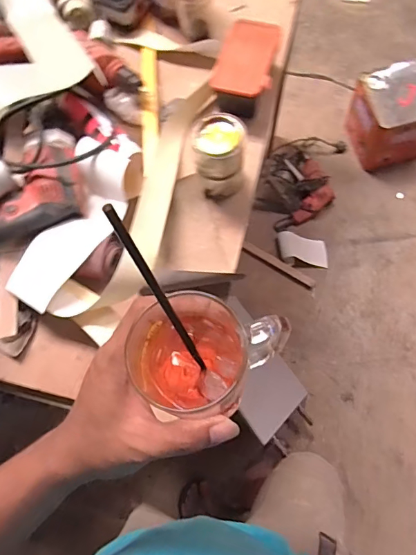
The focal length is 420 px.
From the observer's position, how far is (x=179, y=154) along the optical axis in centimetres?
69.1

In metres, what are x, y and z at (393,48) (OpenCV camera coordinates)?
(0.939, -1.156, 2.148)

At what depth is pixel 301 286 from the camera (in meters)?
1.567

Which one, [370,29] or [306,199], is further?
[370,29]

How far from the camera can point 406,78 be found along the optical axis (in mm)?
1592

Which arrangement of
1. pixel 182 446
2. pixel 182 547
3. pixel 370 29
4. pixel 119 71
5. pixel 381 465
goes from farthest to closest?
1. pixel 370 29
2. pixel 381 465
3. pixel 119 71
4. pixel 182 547
5. pixel 182 446

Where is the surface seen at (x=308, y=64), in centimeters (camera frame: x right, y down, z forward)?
(46.6, -98.4, 196.5)

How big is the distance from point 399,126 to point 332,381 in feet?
3.084

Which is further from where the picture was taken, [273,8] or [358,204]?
[358,204]

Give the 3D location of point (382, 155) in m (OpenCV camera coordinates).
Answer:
(0.702, -0.491, 1.708)

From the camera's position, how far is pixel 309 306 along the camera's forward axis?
60.44 inches

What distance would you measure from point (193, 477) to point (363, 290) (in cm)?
90.1

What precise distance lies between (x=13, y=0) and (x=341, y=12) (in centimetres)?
194.0

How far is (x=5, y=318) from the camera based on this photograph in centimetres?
59.9

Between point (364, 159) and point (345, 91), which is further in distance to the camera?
point (345, 91)

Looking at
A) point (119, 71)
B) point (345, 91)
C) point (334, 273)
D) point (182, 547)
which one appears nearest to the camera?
point (182, 547)

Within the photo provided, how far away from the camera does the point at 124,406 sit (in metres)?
0.285

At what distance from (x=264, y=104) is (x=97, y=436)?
612 millimetres

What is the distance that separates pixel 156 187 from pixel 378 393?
3.960 ft

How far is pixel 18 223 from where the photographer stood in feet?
2.030

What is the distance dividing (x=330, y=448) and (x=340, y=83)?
5.144 feet

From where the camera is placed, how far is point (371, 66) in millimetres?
2026

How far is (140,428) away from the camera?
0.909 feet
